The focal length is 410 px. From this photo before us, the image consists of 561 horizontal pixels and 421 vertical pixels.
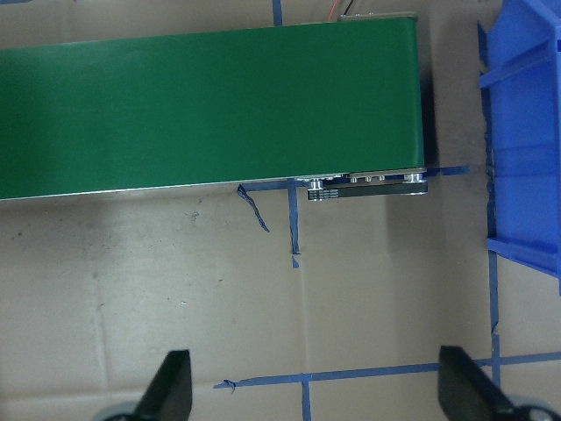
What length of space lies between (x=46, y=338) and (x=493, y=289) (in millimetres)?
553

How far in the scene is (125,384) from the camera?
1.655ft

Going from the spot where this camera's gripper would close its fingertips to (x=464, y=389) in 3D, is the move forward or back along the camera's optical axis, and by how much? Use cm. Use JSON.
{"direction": "back", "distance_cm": 3.6}

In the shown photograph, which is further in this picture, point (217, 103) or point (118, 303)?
point (118, 303)

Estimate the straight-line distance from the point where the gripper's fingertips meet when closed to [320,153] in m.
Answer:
0.281

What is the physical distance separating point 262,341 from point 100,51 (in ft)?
1.212

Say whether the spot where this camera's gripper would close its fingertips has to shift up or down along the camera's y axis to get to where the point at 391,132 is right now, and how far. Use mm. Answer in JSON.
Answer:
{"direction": "up", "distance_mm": 137}

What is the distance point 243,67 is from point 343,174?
0.483 ft

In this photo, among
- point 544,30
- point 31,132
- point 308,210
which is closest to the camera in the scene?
point 544,30

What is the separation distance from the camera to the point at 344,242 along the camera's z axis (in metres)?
0.494

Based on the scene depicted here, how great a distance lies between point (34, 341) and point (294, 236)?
0.345m

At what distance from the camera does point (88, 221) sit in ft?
1.603

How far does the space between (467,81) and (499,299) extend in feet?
0.878

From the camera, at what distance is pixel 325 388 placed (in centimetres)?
50.7

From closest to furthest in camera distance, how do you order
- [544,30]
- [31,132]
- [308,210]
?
[544,30], [31,132], [308,210]

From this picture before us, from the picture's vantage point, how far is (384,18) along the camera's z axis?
40.6 centimetres

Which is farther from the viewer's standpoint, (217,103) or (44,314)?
(44,314)

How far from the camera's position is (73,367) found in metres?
0.502

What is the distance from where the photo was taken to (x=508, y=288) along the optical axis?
50.0 centimetres

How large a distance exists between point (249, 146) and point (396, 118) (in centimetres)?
15.2

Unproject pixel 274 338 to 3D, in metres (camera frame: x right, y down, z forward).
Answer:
(-0.009, 0.157, 0.502)

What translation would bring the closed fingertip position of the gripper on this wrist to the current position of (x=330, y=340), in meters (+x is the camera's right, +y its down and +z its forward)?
(0.048, 0.103, 0.343)

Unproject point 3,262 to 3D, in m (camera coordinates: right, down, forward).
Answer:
(-0.337, 0.063, 0.491)

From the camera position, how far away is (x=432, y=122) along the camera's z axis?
0.482 meters

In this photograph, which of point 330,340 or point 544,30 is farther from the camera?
point 330,340

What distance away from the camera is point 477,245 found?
1.627ft

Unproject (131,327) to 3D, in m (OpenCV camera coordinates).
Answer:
(-0.185, 0.143, 0.499)
